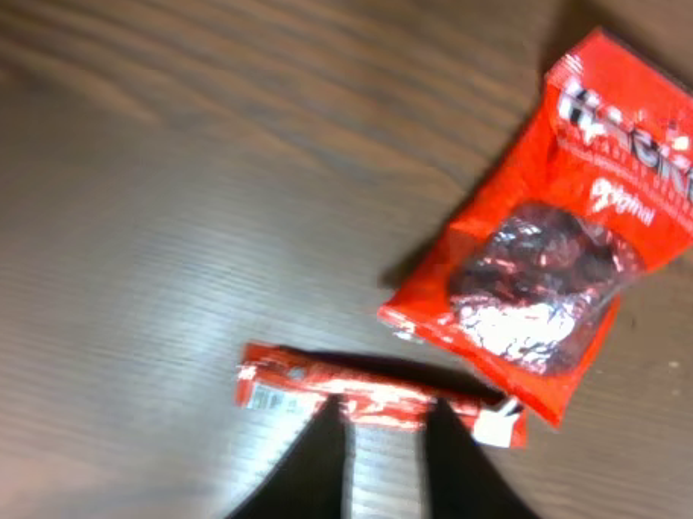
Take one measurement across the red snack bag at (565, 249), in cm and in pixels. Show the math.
Physical size: about 15.5 cm
Opposite edges: (479, 370), (680, 88)
Size in the image = sqrt((680 - 479)^2 + (370 - 88)^2) = 346 px
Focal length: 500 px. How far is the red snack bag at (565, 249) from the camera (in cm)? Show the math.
Depth = focal length * physical size / size in the image = 500 * 15.5 / 346 = 22.4 cm
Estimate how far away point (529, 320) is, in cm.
22.4
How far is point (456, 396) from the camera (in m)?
0.254
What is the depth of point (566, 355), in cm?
22.9
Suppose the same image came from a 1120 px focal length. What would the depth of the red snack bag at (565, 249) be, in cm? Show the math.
Depth = focal length * physical size / size in the image = 1120 * 15.5 / 346 = 50.2 cm
